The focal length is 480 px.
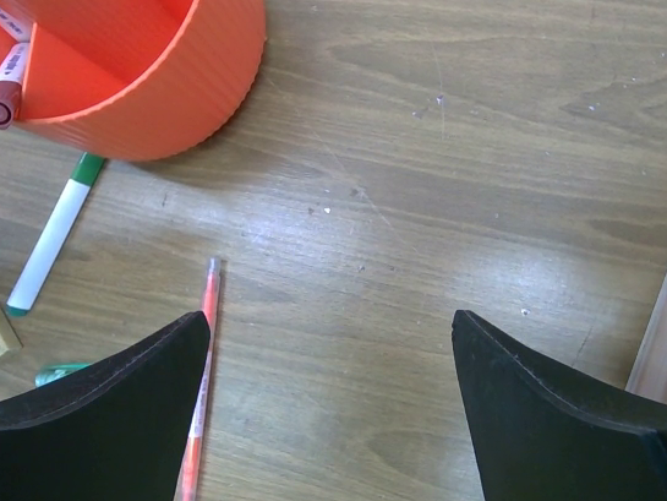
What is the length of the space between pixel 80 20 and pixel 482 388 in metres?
0.220

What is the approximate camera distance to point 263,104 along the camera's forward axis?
28.7cm

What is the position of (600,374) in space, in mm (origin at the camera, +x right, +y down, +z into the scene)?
(138, 64, 242)

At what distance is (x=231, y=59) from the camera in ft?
0.765

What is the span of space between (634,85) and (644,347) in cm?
13.7

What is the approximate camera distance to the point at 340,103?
0.279 m

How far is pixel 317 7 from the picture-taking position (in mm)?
285

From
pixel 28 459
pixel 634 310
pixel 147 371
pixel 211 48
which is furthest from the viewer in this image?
pixel 634 310

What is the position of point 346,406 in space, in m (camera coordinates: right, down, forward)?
(0.008, 0.087, 0.266)

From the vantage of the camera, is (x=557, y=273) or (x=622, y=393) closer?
(x=622, y=393)

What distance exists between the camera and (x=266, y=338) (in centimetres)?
27.7

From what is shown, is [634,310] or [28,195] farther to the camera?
[28,195]

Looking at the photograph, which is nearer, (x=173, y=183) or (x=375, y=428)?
(x=375, y=428)

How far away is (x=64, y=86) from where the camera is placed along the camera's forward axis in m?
0.227

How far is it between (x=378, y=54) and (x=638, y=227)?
0.169 metres

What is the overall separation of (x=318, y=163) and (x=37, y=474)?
228 mm

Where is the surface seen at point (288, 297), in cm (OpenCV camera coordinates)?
(-2.6, 2.7, 27.6)

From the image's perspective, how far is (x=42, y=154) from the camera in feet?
1.027

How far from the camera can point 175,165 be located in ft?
0.968

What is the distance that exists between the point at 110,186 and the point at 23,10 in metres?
0.120

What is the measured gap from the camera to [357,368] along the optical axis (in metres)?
0.266

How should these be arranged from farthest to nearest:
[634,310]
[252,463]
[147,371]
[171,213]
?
[171,213] → [252,463] → [634,310] → [147,371]
